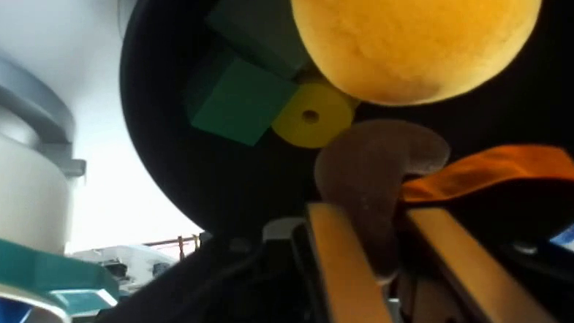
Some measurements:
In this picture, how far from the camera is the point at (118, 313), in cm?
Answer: From where the picture was taken, the point at (118, 313) is about 9.2 cm away.
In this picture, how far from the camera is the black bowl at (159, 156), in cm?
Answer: From where the picture was taken, the black bowl at (159, 156) is about 20.4 cm away.
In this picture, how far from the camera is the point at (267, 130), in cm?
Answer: From where the picture was taken, the point at (267, 130) is about 23.4 cm away.
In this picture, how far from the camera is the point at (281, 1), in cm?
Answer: From where the picture was taken, the point at (281, 1) is about 17.9 cm away.
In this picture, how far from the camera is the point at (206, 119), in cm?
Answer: From where the picture was taken, the point at (206, 119) is about 20.3 cm away.
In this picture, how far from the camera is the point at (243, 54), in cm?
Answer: From where the picture was taken, the point at (243, 54) is about 19.3 cm away.
